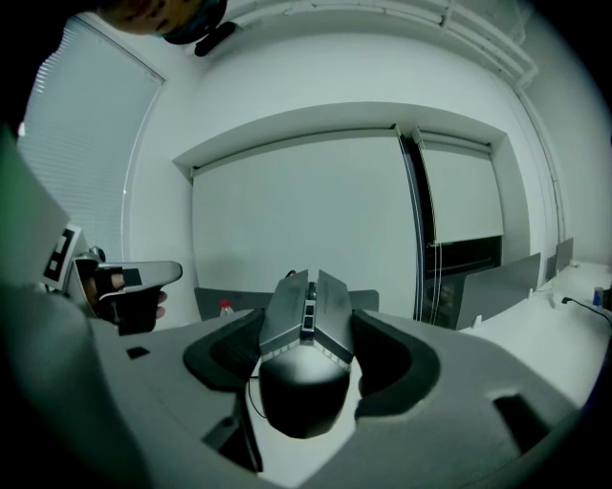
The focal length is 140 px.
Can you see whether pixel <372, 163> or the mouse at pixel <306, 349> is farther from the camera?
Pixel <372, 163>

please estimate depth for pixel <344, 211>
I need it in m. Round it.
Roughly 0.62 m

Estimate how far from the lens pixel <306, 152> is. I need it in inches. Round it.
Roughly 26 in

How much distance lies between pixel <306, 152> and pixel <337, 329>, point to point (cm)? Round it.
Roughly 75 cm

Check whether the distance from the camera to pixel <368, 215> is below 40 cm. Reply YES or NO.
NO

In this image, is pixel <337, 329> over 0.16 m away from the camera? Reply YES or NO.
NO

